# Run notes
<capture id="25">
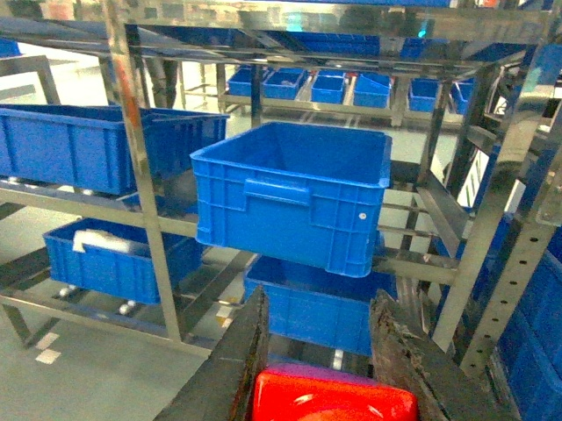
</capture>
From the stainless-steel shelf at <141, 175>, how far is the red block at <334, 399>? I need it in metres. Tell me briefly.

Roughly 0.746 m in a straight line.

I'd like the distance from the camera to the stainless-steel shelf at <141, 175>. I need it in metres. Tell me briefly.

I'd estimate 0.732 m.

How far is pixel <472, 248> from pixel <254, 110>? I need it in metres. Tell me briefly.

Roughly 0.990 m in a straight line.

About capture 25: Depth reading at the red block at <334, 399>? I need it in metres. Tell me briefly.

0.064 m or so.

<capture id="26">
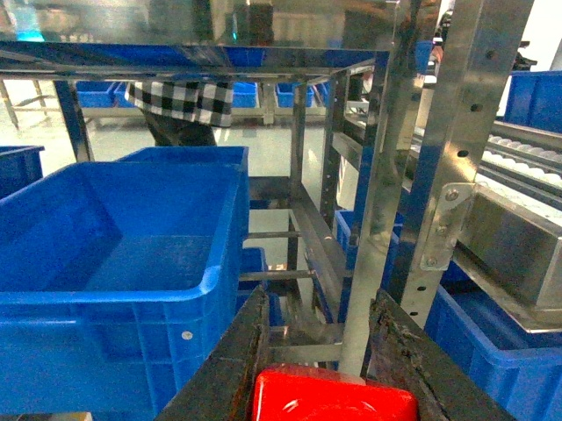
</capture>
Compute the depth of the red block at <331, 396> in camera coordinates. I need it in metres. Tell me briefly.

0.068 m.

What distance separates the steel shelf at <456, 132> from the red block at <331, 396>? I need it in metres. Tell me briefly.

Estimated: 0.358 m.

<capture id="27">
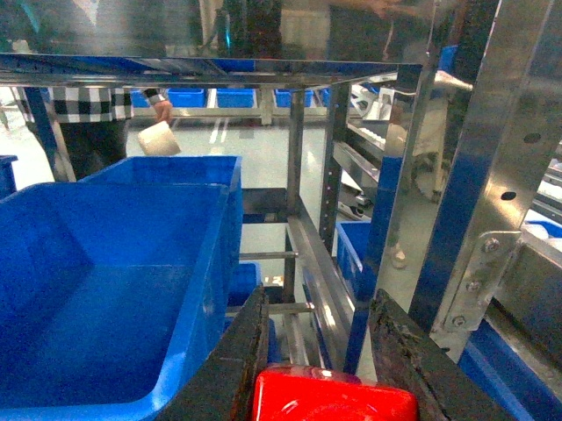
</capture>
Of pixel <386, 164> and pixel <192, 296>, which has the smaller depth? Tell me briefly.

Pixel <386, 164>, it seems.

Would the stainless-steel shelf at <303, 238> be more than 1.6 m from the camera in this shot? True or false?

false

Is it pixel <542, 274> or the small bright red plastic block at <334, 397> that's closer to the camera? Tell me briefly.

I'd say the small bright red plastic block at <334, 397>.

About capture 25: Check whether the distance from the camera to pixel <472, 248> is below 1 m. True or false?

true

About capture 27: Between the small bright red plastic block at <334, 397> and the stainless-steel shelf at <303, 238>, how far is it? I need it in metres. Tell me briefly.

It's about 0.821 m.

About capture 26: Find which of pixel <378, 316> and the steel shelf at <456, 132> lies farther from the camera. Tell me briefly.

Looks like the steel shelf at <456, 132>.

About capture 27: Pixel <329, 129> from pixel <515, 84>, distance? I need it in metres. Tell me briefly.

~0.718 m

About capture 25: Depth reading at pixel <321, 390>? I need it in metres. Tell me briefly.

0.066 m, roughly.

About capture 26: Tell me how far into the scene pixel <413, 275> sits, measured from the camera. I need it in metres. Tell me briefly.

That's 0.469 m.

